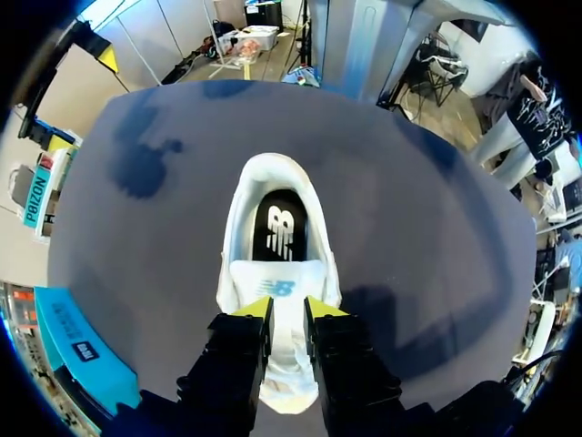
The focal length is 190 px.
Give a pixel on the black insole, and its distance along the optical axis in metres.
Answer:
(278, 228), 0.194 metres

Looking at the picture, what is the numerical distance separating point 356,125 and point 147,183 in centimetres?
37.9

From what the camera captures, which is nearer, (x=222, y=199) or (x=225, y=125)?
(x=222, y=199)

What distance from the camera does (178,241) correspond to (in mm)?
247

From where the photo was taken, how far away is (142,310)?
0.732ft

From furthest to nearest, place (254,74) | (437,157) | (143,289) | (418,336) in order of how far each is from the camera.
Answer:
(254,74), (437,157), (143,289), (418,336)

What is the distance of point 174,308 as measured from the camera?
22.5cm

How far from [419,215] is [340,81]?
0.548m

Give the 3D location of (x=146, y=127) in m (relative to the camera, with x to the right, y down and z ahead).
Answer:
(-0.324, -0.216, 0.307)

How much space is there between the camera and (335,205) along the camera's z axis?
25.1 centimetres

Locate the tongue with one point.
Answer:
[273, 288]

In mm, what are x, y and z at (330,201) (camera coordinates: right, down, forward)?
(55, -29, 252)

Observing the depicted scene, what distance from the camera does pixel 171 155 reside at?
0.926ft

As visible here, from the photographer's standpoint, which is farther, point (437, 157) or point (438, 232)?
point (437, 157)

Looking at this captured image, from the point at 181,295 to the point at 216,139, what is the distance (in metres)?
0.250

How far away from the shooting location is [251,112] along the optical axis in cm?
29.3

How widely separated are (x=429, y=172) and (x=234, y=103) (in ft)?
1.228

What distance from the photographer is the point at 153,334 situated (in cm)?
21.4

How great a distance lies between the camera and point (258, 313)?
9.0cm
